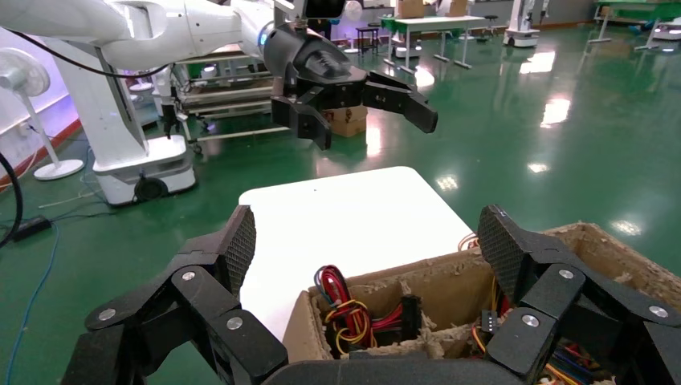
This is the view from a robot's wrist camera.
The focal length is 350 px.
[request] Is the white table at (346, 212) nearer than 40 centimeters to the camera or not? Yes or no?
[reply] No.
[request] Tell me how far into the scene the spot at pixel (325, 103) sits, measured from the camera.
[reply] 35.6 centimeters from the camera.
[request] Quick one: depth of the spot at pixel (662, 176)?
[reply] 215.9 centimeters, roughly.
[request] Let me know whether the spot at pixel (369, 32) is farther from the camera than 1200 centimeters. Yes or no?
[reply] No.
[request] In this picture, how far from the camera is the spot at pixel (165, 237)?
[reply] Roughly 201.8 centimeters from the viewpoint.
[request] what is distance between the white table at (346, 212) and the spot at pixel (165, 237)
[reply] I get 149.5 centimeters.
